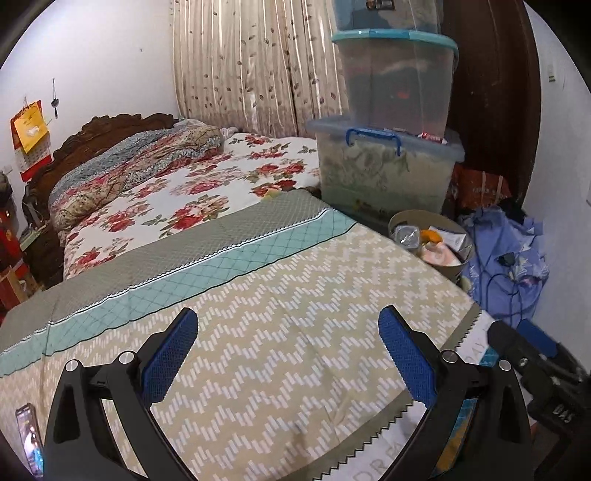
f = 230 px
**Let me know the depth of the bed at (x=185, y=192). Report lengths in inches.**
36.0 inches.

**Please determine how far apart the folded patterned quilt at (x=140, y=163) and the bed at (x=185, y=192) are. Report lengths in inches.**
29.0 inches.

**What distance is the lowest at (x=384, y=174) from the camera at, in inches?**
22.1 inches.

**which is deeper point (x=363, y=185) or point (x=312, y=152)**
Point (x=312, y=152).

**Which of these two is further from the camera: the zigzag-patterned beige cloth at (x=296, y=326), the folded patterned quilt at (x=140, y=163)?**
The folded patterned quilt.

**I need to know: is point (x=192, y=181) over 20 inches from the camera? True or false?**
True.

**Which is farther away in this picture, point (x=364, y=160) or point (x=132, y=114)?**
Point (x=132, y=114).

